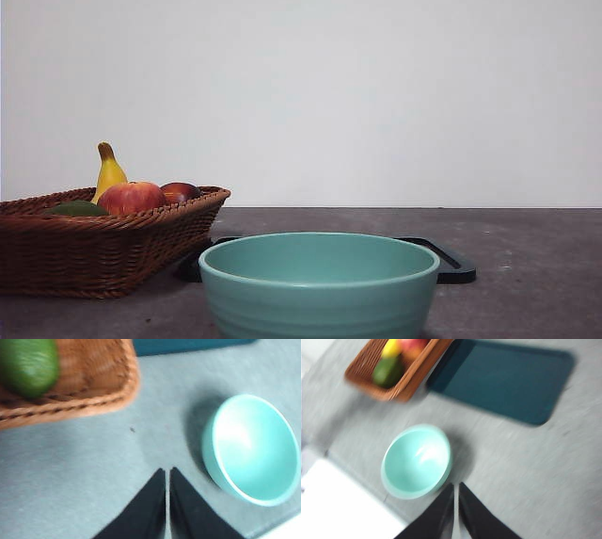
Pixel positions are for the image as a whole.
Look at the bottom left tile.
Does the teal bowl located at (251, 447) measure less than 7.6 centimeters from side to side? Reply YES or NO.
NO
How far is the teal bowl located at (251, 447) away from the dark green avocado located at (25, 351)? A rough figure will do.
29 centimeters
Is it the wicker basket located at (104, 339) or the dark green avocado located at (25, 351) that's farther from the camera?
The wicker basket
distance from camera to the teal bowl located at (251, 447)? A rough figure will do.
41 centimeters
